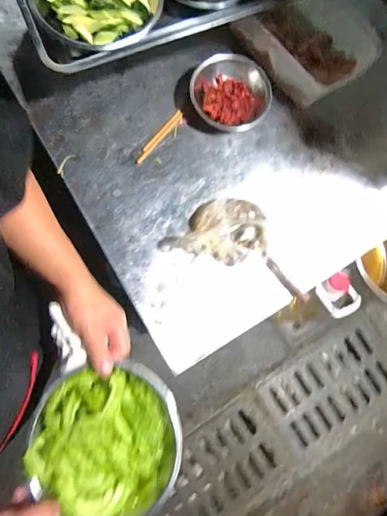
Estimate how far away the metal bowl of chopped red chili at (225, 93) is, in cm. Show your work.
Edge pixels: (189, 92), (271, 92)
Real span ≈ 15.1 cm
Apparent span = 271 - 189 = 82 px
Focal length ≈ 370 px
Distance = focal length × real span / apparent span = 370 × 15.1 / 82 = 68.1 cm
